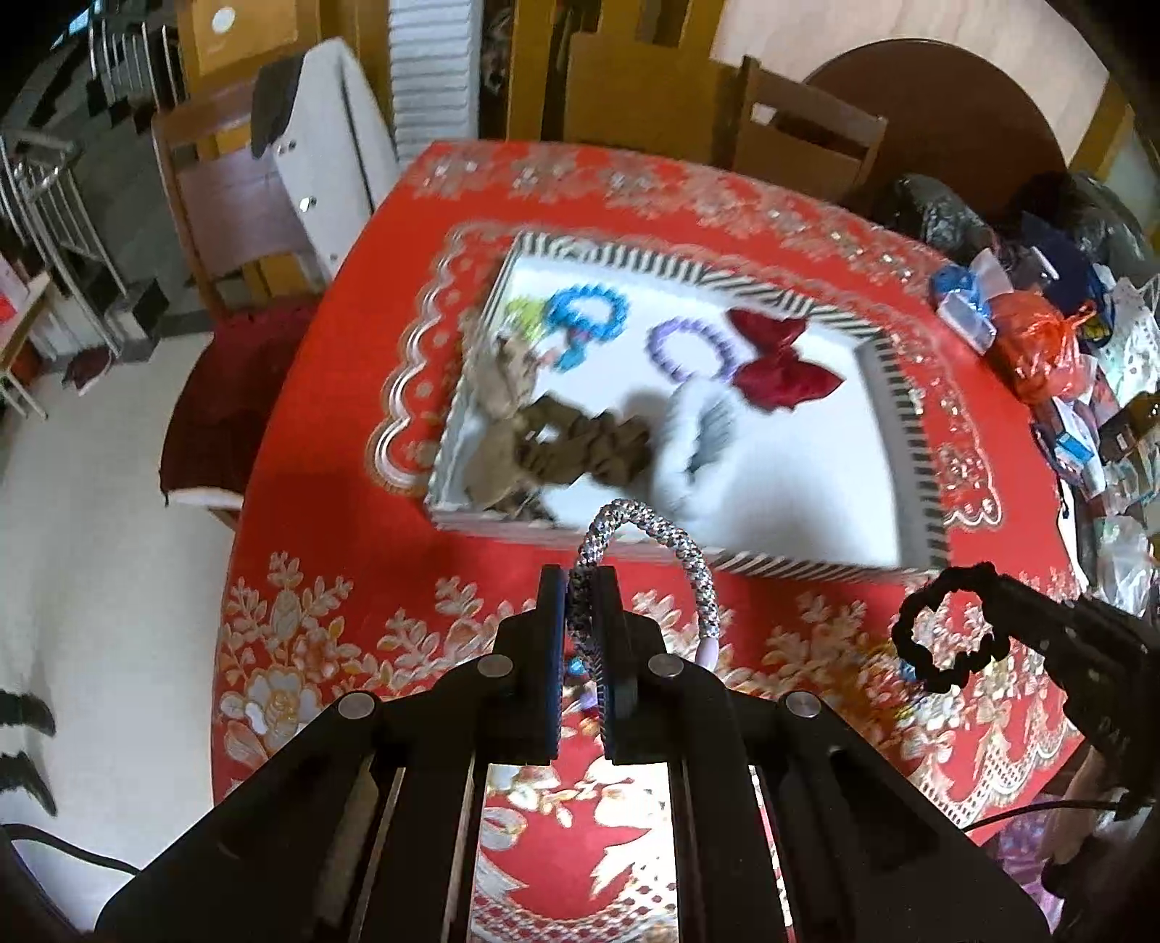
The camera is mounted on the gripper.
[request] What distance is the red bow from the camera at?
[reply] 28.8 centimetres
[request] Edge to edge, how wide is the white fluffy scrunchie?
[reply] 4.5 centimetres
